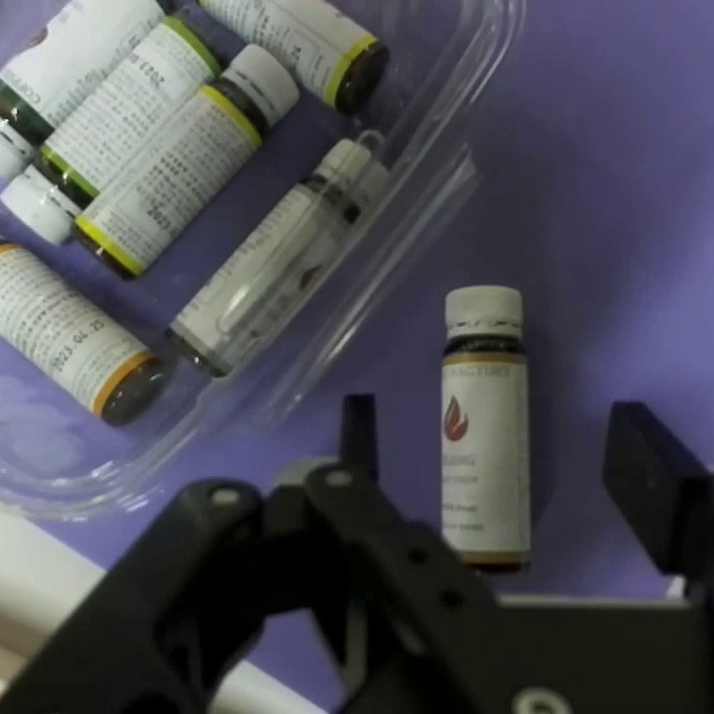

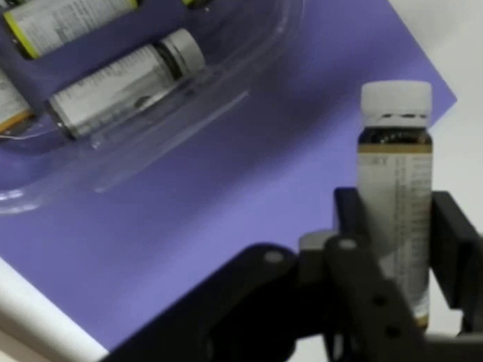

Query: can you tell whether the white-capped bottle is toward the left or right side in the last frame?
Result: left
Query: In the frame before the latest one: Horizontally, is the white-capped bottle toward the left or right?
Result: right
